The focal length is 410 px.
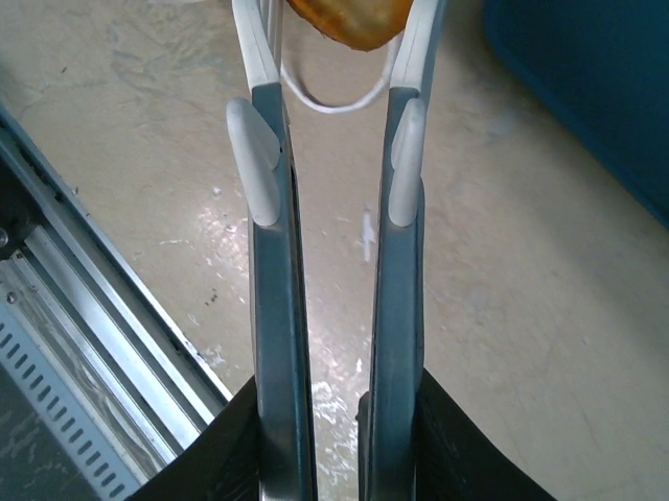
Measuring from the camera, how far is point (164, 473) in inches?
2.17

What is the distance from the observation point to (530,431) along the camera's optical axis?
0.251 metres

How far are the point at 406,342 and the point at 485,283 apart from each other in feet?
0.625

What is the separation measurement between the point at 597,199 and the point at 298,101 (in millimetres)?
192

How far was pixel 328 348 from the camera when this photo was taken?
0.902 feet

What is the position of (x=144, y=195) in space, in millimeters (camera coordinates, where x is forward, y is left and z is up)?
(298, 139, 38)

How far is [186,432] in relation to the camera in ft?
0.994

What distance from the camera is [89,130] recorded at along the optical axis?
1.001 feet

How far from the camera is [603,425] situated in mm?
241

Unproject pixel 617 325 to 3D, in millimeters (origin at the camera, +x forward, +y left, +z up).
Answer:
(236, -165, -45)

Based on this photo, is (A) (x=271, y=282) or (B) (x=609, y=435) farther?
(B) (x=609, y=435)

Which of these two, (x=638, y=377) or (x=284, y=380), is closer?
(x=284, y=380)

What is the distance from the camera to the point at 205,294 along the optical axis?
0.293 m

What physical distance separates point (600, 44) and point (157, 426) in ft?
1.266

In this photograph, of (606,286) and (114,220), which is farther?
(114,220)

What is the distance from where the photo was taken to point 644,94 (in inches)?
8.74

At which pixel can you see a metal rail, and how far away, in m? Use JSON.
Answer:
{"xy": [94, 343], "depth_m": 0.318}

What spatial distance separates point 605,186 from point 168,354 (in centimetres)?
31.0
